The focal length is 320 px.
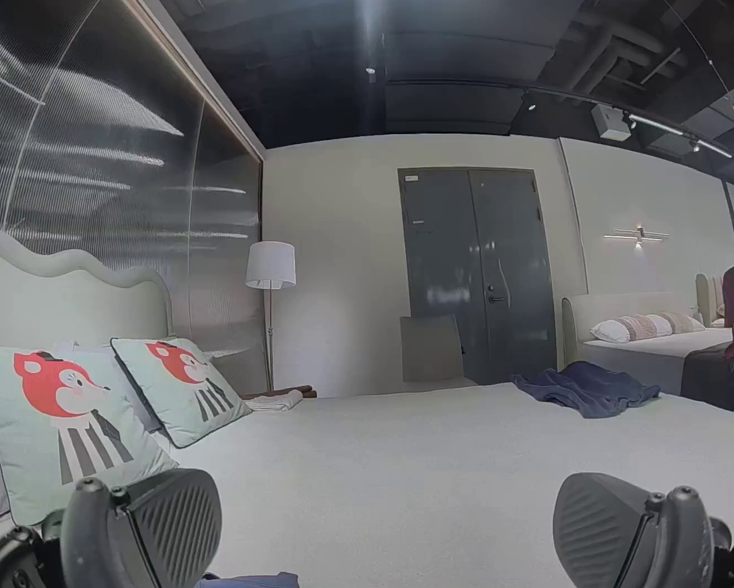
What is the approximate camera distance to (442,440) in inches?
26.53

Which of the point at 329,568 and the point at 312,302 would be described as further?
the point at 312,302

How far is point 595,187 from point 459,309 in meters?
2.185

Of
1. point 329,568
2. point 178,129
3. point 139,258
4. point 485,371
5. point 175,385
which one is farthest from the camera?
point 485,371

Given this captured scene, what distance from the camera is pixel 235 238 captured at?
247.1 centimetres

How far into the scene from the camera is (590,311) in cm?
253.0

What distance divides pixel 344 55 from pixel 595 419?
365.6 centimetres

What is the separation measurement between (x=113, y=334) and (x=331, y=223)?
7.369 feet

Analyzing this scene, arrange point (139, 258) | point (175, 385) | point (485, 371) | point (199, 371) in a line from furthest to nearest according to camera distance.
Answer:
point (485, 371), point (139, 258), point (199, 371), point (175, 385)

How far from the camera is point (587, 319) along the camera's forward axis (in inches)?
98.84

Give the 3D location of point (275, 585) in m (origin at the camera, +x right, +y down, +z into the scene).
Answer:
(-0.100, 0.287, 0.220)

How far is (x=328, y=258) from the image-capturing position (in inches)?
115.74

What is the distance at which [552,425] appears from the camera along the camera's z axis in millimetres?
642

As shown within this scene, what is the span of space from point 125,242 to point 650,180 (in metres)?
5.093

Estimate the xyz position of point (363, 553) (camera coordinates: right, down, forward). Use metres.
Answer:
(-0.009, 0.317, 0.304)

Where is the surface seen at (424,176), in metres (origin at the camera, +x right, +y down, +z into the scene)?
(0.548, -1.176, 3.000)

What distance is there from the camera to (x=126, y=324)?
1078mm

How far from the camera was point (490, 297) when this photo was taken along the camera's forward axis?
2841 mm

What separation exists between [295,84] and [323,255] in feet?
7.072

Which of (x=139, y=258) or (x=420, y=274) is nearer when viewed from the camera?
(x=139, y=258)

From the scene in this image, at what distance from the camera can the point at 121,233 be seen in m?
1.181

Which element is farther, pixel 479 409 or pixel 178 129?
pixel 178 129

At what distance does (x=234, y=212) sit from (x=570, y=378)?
258.7 cm
